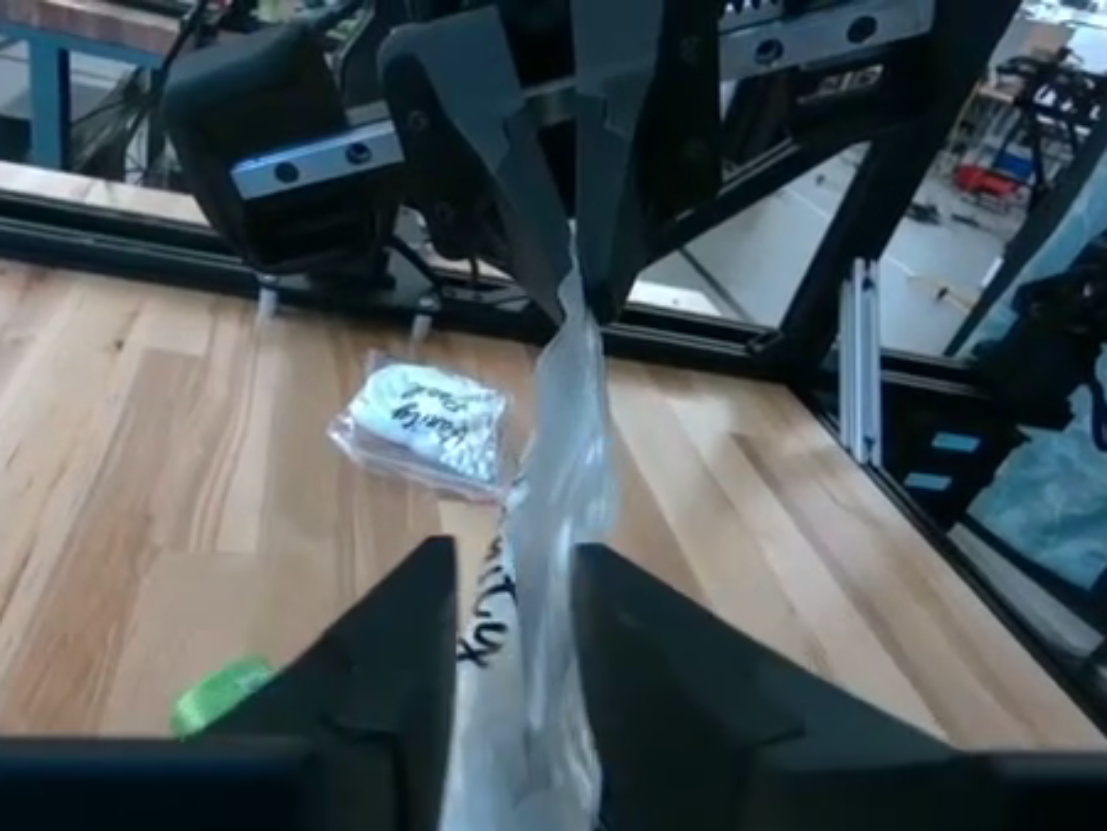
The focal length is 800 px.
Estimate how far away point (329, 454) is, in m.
0.42
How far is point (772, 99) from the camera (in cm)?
20.4
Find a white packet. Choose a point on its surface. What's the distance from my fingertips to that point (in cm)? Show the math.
Where the fingertips would meet: at (515, 591), depth ≈ 11.0 cm
White packet: at (417, 427), depth ≈ 43.6 cm
Forward = object depth - fingertip depth = 43.6 - 11.0 = 32.6 cm
Right of the fingertips ≈ -2.3 cm
Down from the fingertips ≈ -3.2 cm
Straight-line distance = √(forward² + right² + down²) = √(32.6² + (-2.3)² + (-3.2)²) = 32.8 cm
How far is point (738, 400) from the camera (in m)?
0.60
